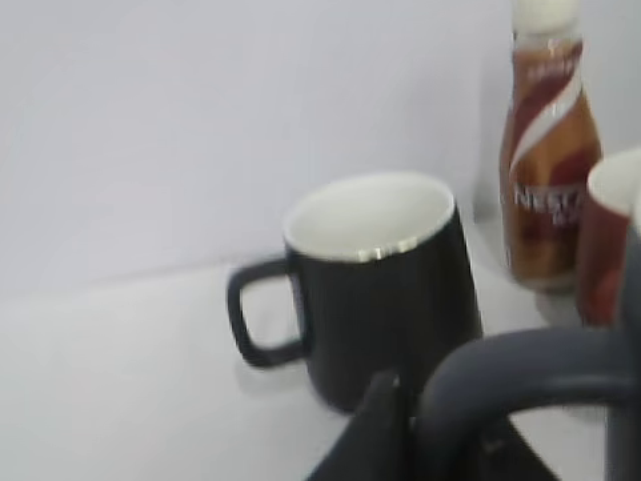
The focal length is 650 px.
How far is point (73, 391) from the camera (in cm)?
35.2
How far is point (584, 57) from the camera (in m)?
0.425
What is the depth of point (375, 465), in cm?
8.5
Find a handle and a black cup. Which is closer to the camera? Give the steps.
Handle: pixel (260, 357), depth ≈ 30.7 cm
Black cup: pixel (376, 261), depth ≈ 26.6 cm
Depths: 26.6 < 30.7
Answer: black cup
